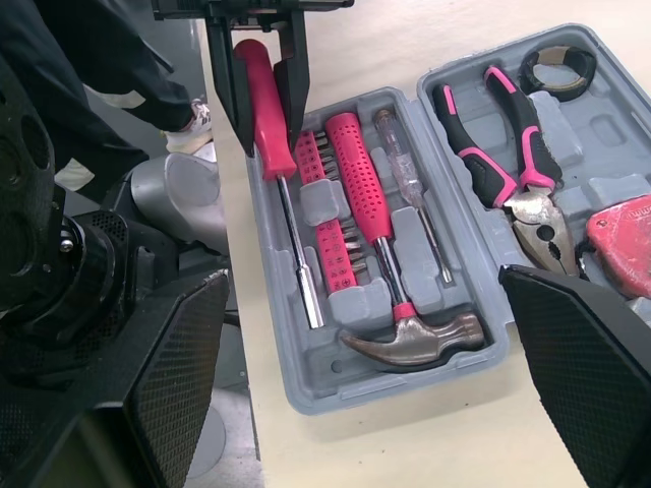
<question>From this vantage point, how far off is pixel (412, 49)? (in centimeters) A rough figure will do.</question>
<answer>Approximately 32 centimeters.</answer>
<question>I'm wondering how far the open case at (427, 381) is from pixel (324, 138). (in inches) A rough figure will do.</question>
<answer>Approximately 7 inches.</answer>
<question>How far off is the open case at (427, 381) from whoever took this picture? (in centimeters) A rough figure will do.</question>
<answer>Approximately 20 centimeters.</answer>
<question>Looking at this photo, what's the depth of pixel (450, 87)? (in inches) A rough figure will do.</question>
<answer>Approximately 11 inches.</answer>
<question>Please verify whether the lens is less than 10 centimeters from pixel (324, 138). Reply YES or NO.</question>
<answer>NO.</answer>
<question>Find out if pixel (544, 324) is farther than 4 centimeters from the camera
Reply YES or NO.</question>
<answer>YES.</answer>
